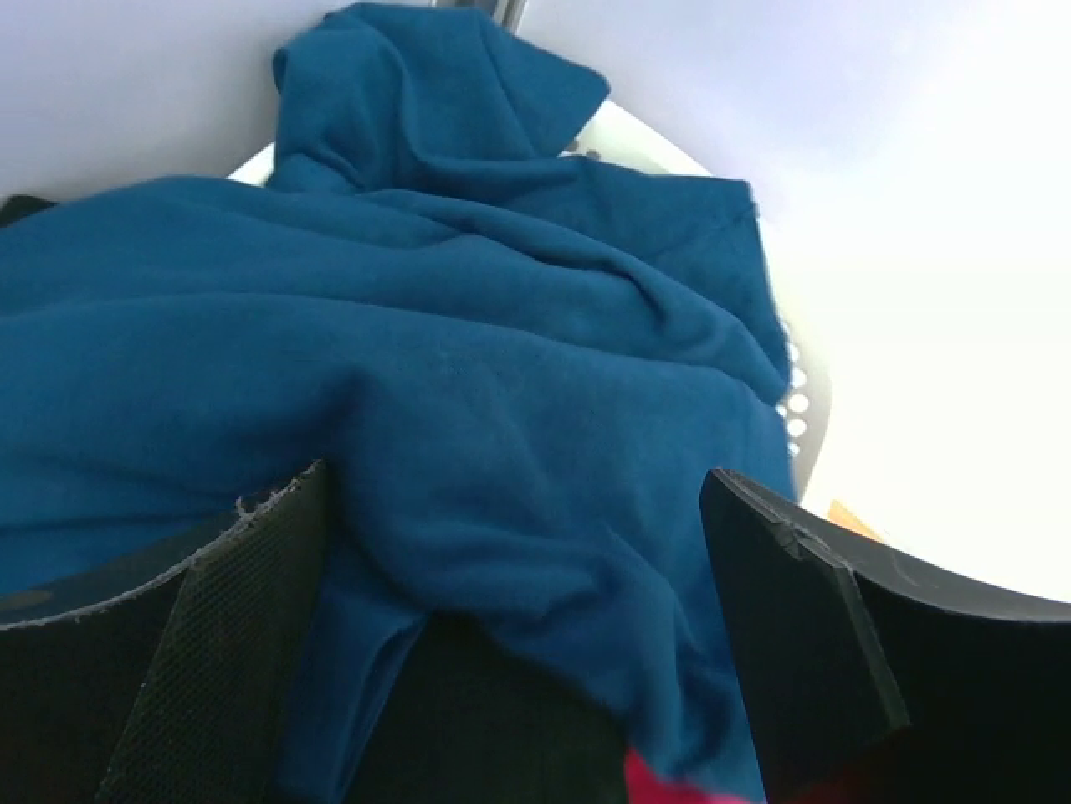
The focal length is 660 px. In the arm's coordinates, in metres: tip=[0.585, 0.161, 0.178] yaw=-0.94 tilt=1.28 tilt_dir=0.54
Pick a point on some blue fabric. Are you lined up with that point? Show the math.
Blue fabric: pixel (522, 342)
Going straight down, the gripper lands at: (522, 486)
Gap right in the image ~ 0.001 m
Gap up in the image ~ 0.037 m
Image right, in the arm's axes = (cos(yaw), sin(yaw)) = (cos(-0.94), sin(-0.94)) = (0.590, -0.808)
Image up, in the arm's axes = (-sin(yaw), cos(yaw)) = (0.808, 0.590)
Move = gap right * image right + gap up * image up = 0.001 * (0.590, -0.808) + 0.037 * (0.808, 0.590) = (0.030, 0.021) m
Goal = tip + move = (0.585, 0.161) + (0.030, 0.021) = (0.615, 0.182) m
Distance to move = sqrt(0.030**2 + 0.021**2) = 0.037 m
Lined up (within 0.02 m)? 0.037 >= 0.02, so no
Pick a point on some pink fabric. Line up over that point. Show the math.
Pink fabric: pixel (638, 778)
Going straight down, the gripper lands at: (522, 486)
Gap right in the image ~ 0.033 m
Gap up in the image ~ -0.062 m
Image right, in the arm's axes = (cos(yaw), sin(yaw)) = (cos(-0.94), sin(-0.94)) = (0.590, -0.808)
Image up, in the arm's axes = (-sin(yaw), cos(yaw)) = (0.808, 0.590)
Move = gap right * image right + gap up * image up = 0.033 * (0.590, -0.808) + (-0.062) * (0.808, 0.590) = (-0.031, -0.063) m
Goal = tip + move = (0.585, 0.161) + (-0.031, -0.063) = (0.554, 0.098) m
Distance to move = sqrt((-0.031)**2 + (-0.063)**2) = 0.070 m
Lined up already (within 0.02 m)? 0.070 >= 0.02, so no
